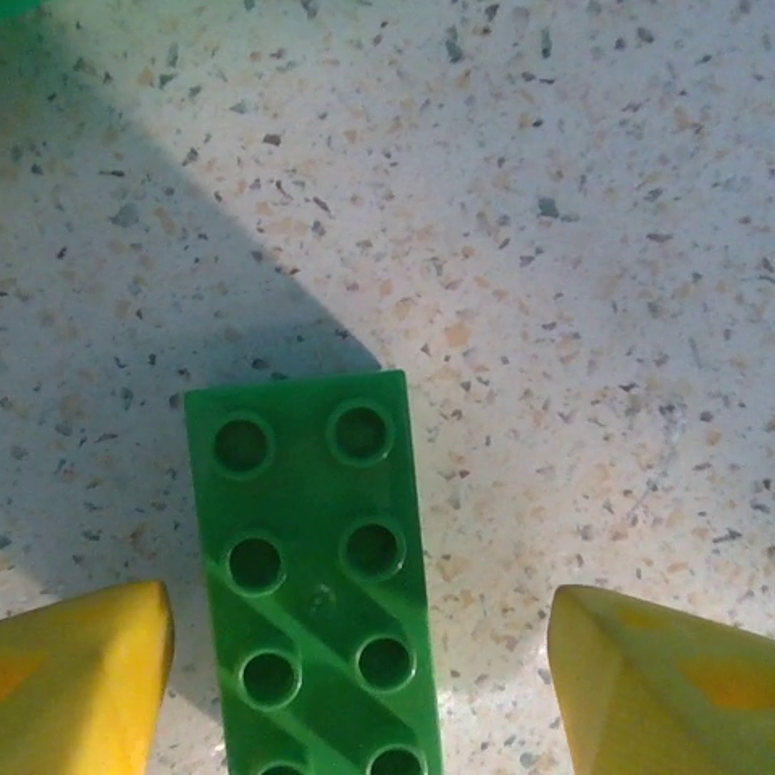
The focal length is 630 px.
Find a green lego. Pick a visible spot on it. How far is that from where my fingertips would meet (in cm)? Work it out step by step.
Where the fingertips would meet: at (358, 617), depth ≈ 9.3 cm
Green lego: at (302, 460), depth ≈ 8.7 cm
Forward = object depth − fingertip depth = 8.7 − 9.3 = -0.6 cm
Right of the fingertips ≈ -0.8 cm
Down from the fingertips ≈ -2.4 cm
Total distance = √(forward² + right² + down²) = √((-0.6)² + (-0.8)² + (-2.4)²) = 2.6 cm
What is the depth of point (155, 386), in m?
0.105
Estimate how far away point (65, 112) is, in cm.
10.2
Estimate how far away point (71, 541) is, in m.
0.105
